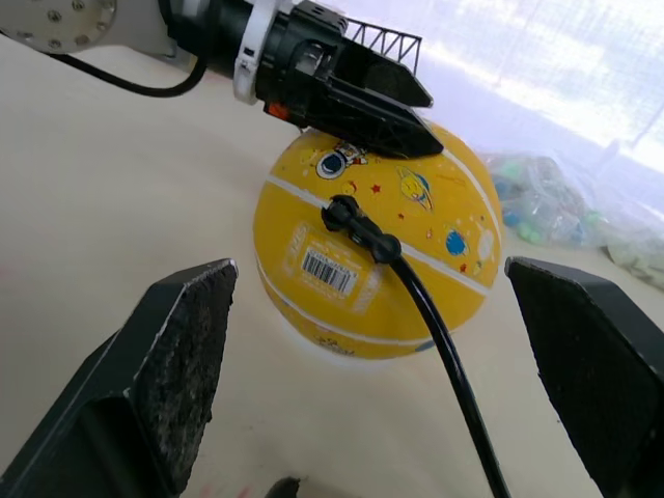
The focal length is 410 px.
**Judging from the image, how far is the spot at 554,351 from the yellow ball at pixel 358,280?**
The distance is about 14.4 cm.

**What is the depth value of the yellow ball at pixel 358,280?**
About 22.2 cm.

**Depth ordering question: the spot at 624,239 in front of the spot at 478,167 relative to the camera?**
No.

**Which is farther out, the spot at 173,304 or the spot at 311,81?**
The spot at 311,81 is deeper.

